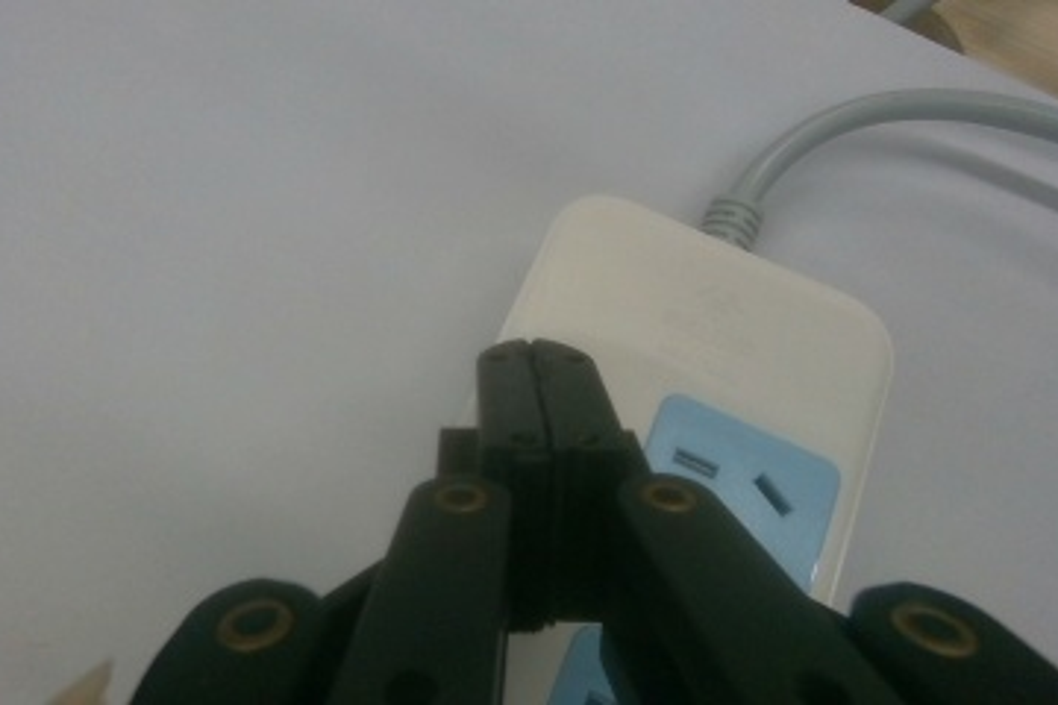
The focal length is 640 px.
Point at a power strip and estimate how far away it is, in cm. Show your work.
Pixel: (745, 356)
Edges: (555, 220), (865, 472)
Size in the image = √((865 − 555)² + (472 − 220)²) = 400 px
Physical size ≈ 7.4 cm
Distance = focal length × physical size ÷ size in the image = 640 × 7.4 ÷ 400 = 11.8 cm
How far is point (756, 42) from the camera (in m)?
0.178
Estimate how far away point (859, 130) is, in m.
0.172
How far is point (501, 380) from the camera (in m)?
0.092
